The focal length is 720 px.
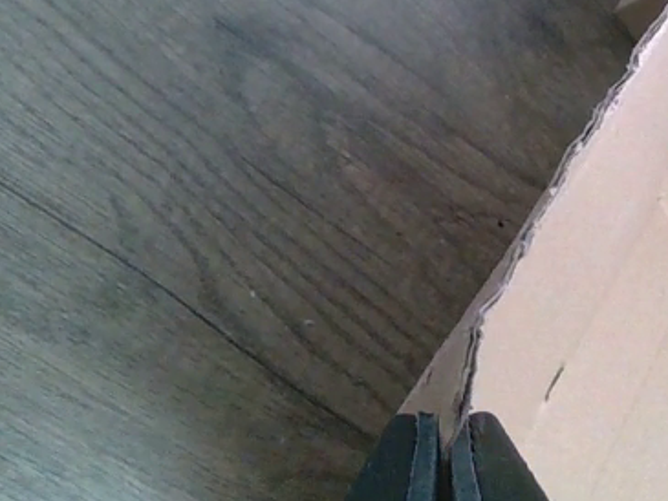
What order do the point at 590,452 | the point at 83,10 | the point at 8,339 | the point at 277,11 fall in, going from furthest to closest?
the point at 590,452 → the point at 277,11 → the point at 83,10 → the point at 8,339

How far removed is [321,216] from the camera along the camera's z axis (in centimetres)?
29.5

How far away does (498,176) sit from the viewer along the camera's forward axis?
0.346 metres

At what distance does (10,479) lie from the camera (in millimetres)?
234

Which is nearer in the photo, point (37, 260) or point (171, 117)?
point (37, 260)

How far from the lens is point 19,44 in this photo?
9.83 inches

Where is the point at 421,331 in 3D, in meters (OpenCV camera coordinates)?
(0.038, 0.035, 0.312)

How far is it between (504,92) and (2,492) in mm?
269

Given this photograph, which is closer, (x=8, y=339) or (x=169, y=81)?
(x=8, y=339)

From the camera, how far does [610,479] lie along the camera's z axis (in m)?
0.345

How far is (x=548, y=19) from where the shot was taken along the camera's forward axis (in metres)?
0.381

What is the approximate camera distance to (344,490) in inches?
11.23

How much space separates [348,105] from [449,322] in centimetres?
10.6

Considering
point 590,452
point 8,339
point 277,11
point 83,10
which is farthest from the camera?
point 590,452

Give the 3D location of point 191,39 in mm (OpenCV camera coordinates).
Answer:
(-54, -81, 278)

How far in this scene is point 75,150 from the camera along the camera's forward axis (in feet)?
0.834

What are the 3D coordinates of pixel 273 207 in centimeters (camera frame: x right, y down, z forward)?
(-2.3, -1.7, 28.6)

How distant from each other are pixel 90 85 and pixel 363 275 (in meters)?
0.126

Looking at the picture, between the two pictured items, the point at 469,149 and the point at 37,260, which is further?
the point at 469,149

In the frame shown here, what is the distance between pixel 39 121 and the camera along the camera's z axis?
250 mm

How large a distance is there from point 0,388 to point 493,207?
0.707ft

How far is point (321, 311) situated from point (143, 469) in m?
0.083

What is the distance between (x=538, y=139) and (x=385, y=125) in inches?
3.82
